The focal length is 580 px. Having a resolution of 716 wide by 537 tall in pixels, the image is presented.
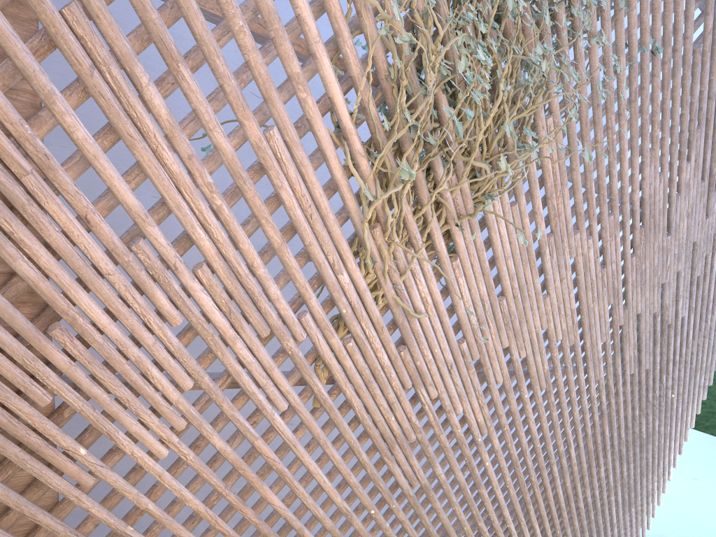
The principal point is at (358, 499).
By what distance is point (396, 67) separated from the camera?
1371 mm

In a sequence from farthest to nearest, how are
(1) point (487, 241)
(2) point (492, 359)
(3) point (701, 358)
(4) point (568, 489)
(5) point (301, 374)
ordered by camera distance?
(3) point (701, 358) > (4) point (568, 489) > (2) point (492, 359) > (1) point (487, 241) > (5) point (301, 374)

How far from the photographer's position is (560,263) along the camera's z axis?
2.24 metres

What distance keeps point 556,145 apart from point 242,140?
1212 millimetres

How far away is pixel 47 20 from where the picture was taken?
93 cm

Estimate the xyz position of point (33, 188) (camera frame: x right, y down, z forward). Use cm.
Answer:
(-57, -54, 100)

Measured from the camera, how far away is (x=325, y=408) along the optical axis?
171 cm

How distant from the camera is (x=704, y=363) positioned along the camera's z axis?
13.1 ft

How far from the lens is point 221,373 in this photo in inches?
59.0

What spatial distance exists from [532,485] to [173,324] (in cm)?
212

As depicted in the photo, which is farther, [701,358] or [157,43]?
[701,358]

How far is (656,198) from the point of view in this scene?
2552mm

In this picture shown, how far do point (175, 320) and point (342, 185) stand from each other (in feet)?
1.81

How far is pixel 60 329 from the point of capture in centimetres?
112

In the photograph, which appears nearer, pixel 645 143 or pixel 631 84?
pixel 631 84

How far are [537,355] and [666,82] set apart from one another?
44.4 inches

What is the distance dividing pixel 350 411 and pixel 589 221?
1757mm

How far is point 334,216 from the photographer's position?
145 cm

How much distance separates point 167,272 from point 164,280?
0.02 metres

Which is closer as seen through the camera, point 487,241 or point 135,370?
point 135,370

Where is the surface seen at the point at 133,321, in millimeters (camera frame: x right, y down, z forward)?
(-472, -373, 1207)

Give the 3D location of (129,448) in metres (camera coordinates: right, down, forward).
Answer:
(-0.52, -0.12, 1.32)

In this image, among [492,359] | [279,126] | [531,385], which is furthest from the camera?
[531,385]
